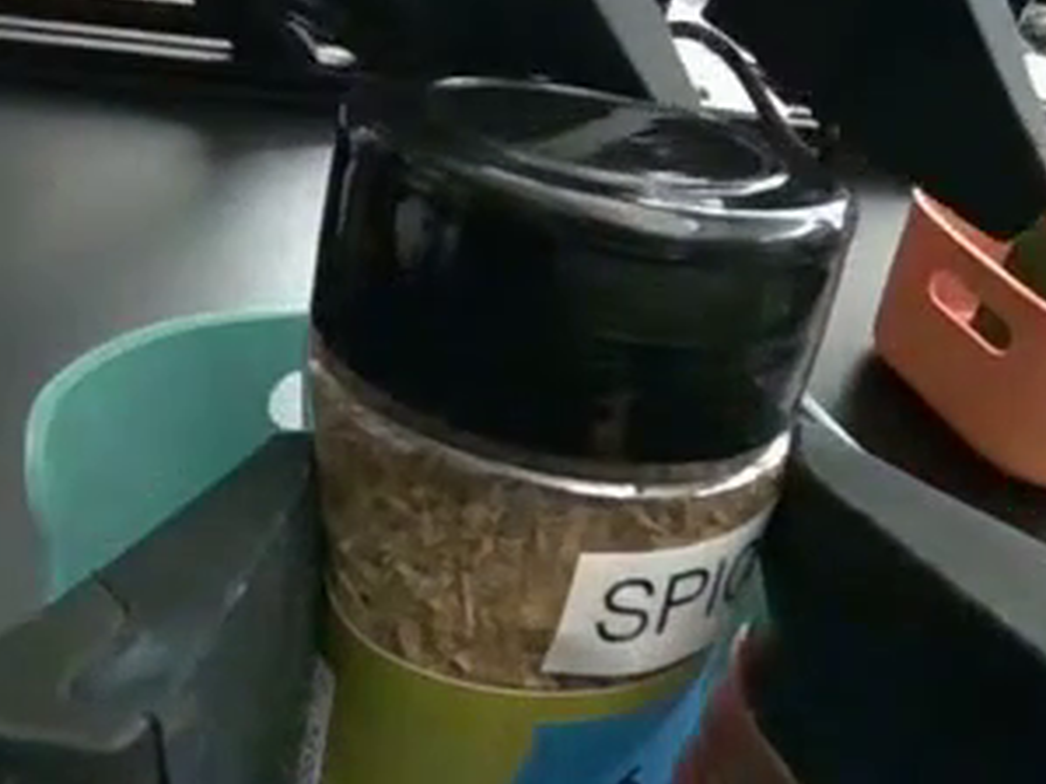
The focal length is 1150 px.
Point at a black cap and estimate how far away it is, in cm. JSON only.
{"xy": [578, 243], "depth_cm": 8.1}
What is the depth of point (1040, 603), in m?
0.070
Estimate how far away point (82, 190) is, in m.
0.380
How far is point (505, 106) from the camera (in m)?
0.099
